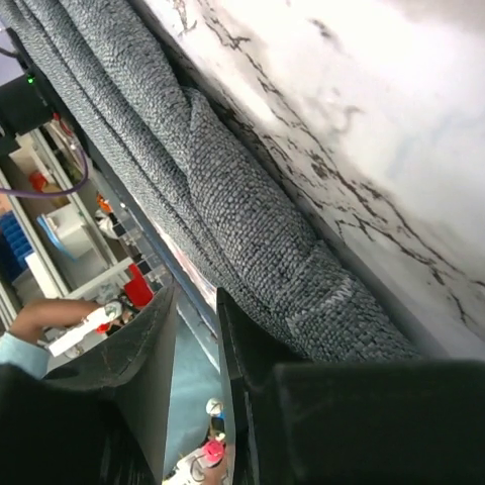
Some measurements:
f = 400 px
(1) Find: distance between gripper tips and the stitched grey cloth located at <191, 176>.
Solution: Roughly 7.3cm
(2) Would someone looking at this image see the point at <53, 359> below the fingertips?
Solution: Yes
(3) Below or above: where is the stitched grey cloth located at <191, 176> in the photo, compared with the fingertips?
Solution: Above
